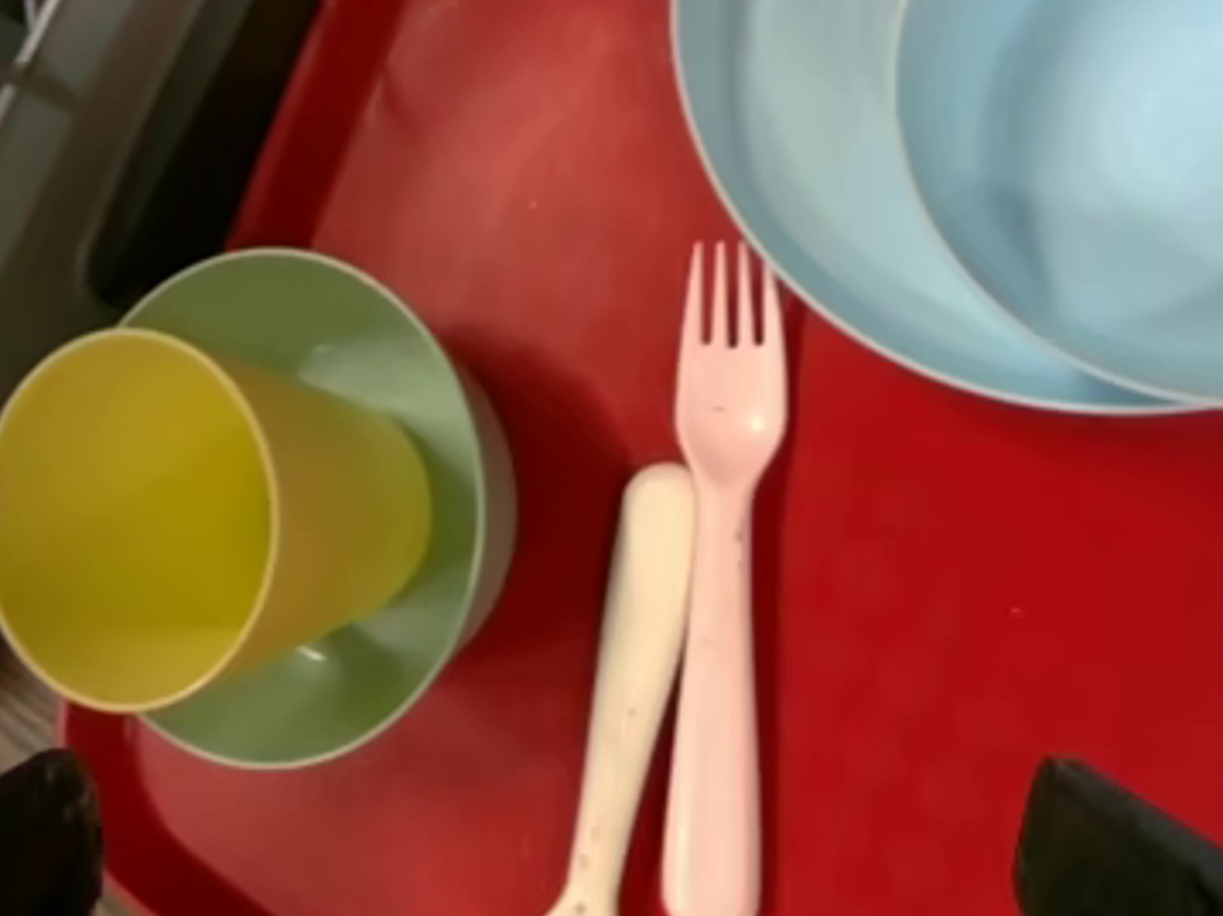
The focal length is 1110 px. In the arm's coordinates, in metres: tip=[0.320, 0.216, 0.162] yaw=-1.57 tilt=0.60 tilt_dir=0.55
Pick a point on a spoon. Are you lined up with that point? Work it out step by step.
Spoon: at (647, 613)
Where the gripper would land, going straight down: (809, 609)
Gap right in the picture ≈ -0.035 m
Gap up in the picture ≈ -0.001 m
Picture right, in the arm's axes = (cos(yaw), sin(yaw)) = (cos(-1.57), sin(-1.57)) = (0.001, -1.000)
Picture up, in the arm's axes = (-sin(yaw), cos(yaw)) = (1.000, 0.001)
Move = gap right * picture right + gap up * picture up = -0.035 * (0.001, -1.000) + (-0.001) * (1.000, 0.001) = (-0.001, 0.035) m
New position = tip + move = (0.320, 0.216) + (-0.001, 0.035) = (0.319, 0.251) m
Distance to move = sqrt((-0.001)^2 + 0.035^2) = 0.035 m
Lined up (within 0.02 m)? 0.035 >= 0.02, so no
